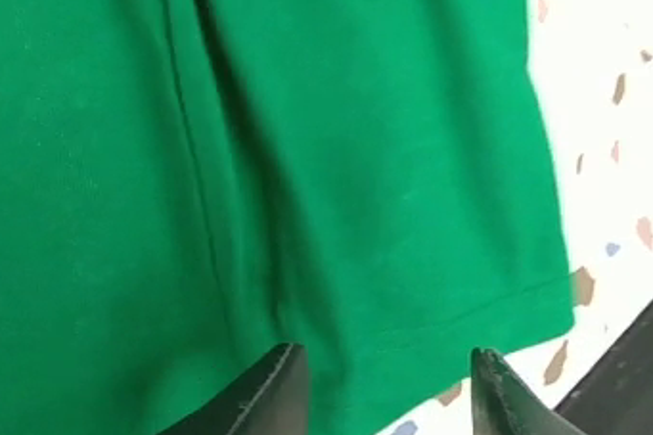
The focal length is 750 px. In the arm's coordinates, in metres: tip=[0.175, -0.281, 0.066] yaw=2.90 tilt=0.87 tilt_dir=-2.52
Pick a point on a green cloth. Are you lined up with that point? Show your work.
Green cloth: at (171, 96)
Where the gripper would land if lowered vertically: (257, 291)
Error right in the image ≈ -0.019 m
Error up in the image ≈ 0.050 m
Image right, in the arm's axes = (cos(yaw), sin(yaw)) = (cos(2.90), sin(2.90)) = (-0.971, 0.239)
Image up, in the arm's axes = (-sin(yaw), cos(yaw)) = (-0.239, -0.971)
Move = error right * image right + error up * image up = -0.019 * (-0.971, 0.239) + 0.050 * (-0.239, -0.971) = (0.006, -0.053) m
Goal = tip + move = (0.175, -0.281) + (0.006, -0.053) = (0.181, -0.334) m
Length of the move = sqrt(0.006^2 + (-0.053)^2) = 0.053 m
Lined up (within 0.02 m)? 0.053 >= 0.02, so no
